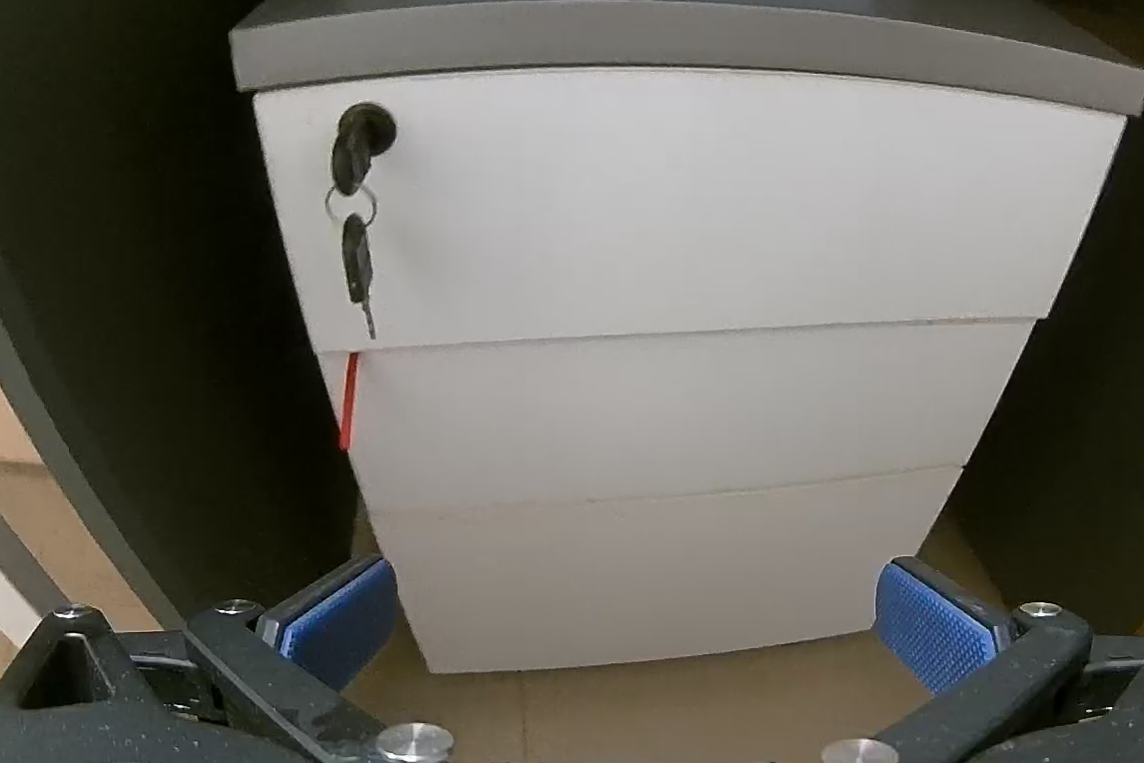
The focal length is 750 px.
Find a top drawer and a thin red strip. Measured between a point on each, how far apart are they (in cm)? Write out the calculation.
Top drawer: pixel (700, 194), depth ≈ 30.3 cm
Thin red strip: pixel (347, 403), depth ≈ 33.0 cm
Difference across the image ≈ 18.2 cm
Depth difference = 33.0 - 30.3 = 2.7 cm
Straight-line distance = √(difference across the image² + depth difference²) = √(18.2² + 2.7²) = 18.4 cm
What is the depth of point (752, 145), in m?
0.290
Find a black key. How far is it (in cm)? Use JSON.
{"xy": [360, 139], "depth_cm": 24.2}
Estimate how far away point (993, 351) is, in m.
0.403
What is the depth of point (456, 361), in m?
0.350
